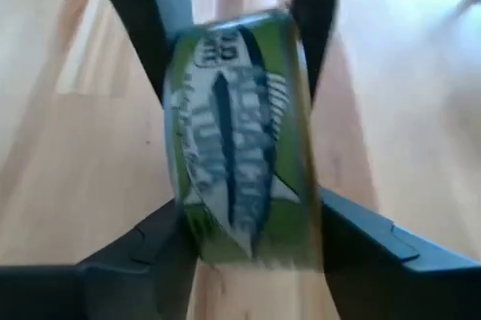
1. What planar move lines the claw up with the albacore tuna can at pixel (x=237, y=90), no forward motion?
0.9 centimetres to the left, 4.3 centimetres up
